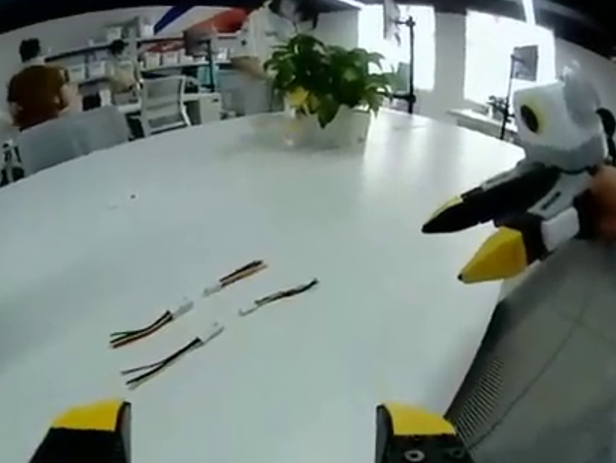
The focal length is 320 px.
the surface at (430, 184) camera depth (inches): 27
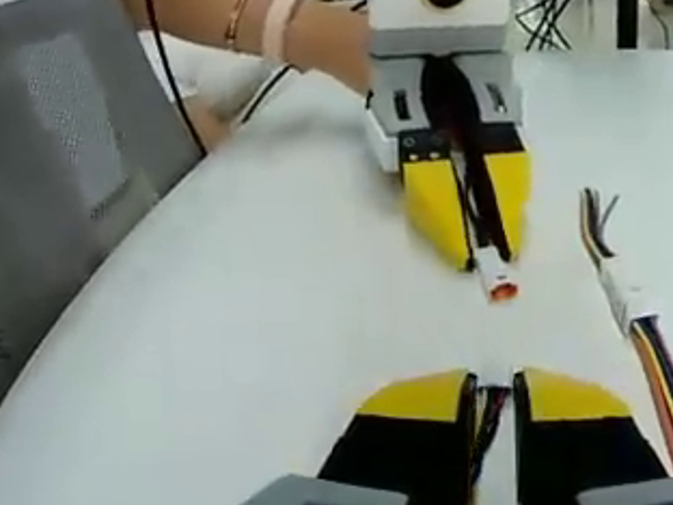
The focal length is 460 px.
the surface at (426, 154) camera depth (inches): 7
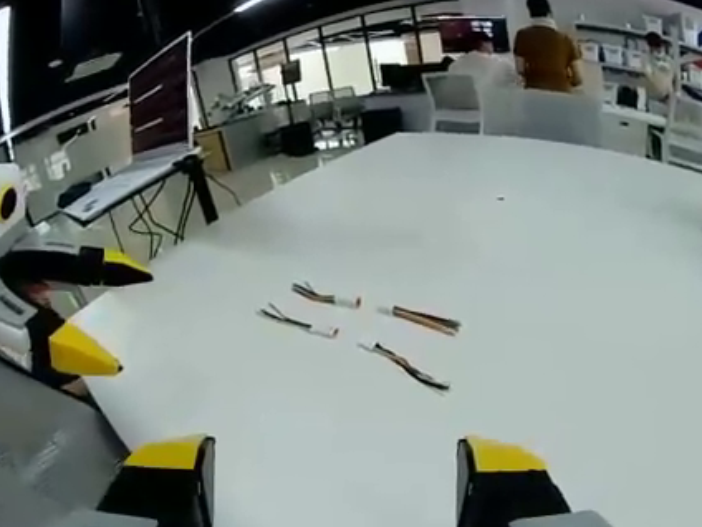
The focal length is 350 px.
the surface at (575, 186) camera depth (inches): 23
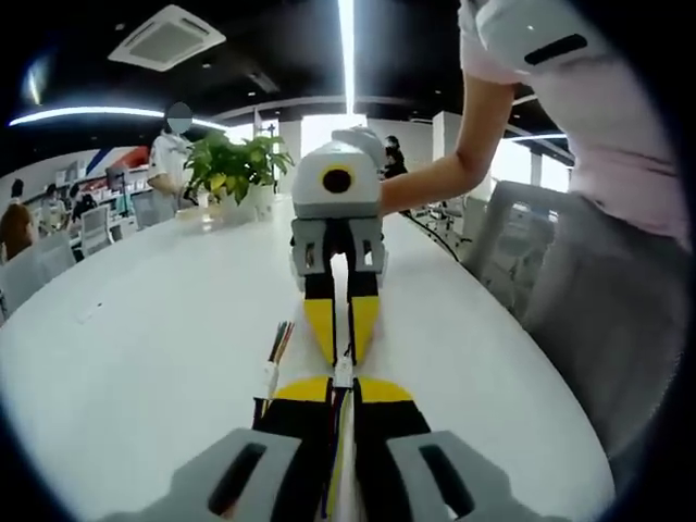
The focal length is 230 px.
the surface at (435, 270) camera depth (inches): 13
